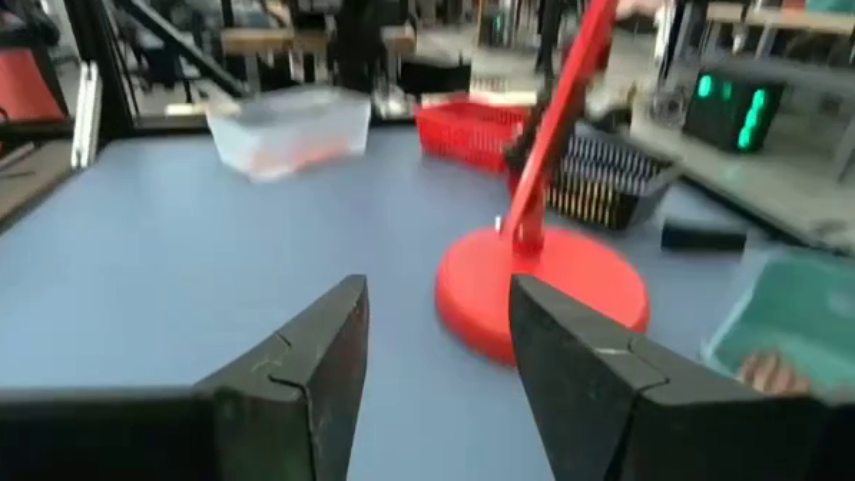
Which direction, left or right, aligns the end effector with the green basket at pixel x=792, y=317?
right
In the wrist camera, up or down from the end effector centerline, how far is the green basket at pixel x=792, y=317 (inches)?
4.1 in down
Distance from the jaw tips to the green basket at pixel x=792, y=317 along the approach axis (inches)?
6.3 in
